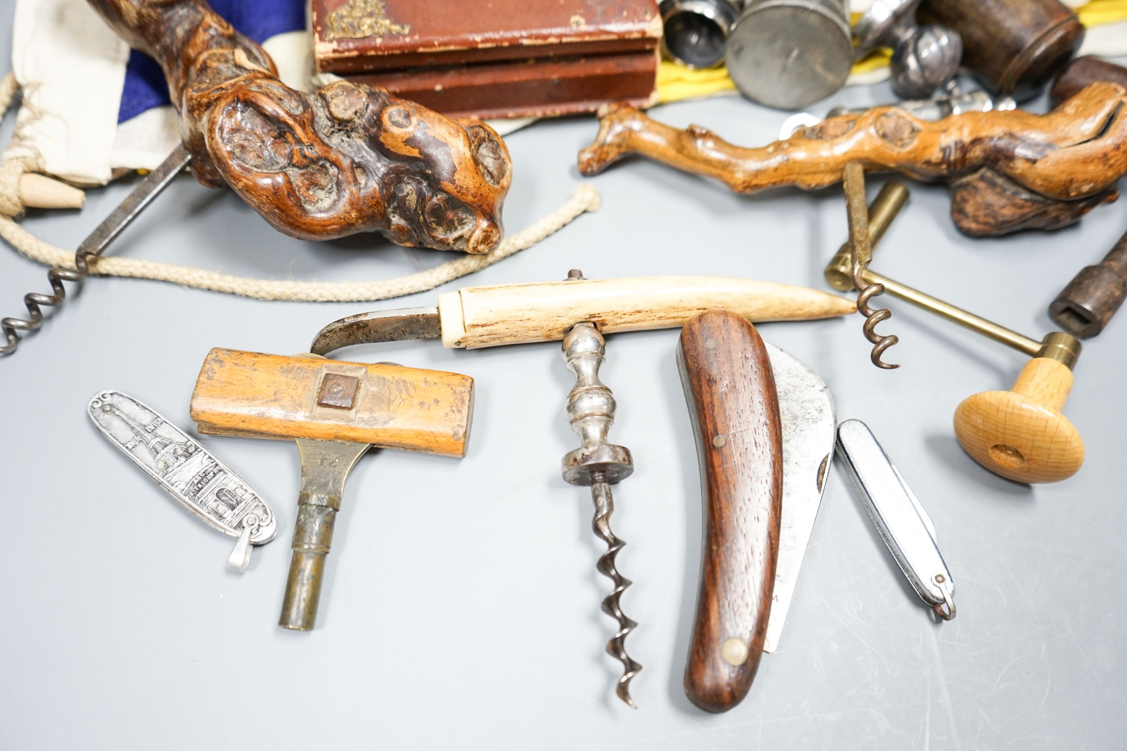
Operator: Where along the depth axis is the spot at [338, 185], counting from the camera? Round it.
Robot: It's roughly 34 centimeters from the lens.
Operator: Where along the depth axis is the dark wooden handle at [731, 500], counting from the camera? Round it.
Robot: It's roughly 30 centimeters from the lens.
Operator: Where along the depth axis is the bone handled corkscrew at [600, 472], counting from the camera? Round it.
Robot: It's roughly 31 centimeters from the lens.
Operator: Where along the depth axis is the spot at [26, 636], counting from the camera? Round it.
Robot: It's roughly 31 centimeters from the lens.
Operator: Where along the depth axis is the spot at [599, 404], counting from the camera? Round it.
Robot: It's roughly 32 centimeters from the lens.
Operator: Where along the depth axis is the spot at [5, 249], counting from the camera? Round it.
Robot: It's roughly 38 centimeters from the lens.
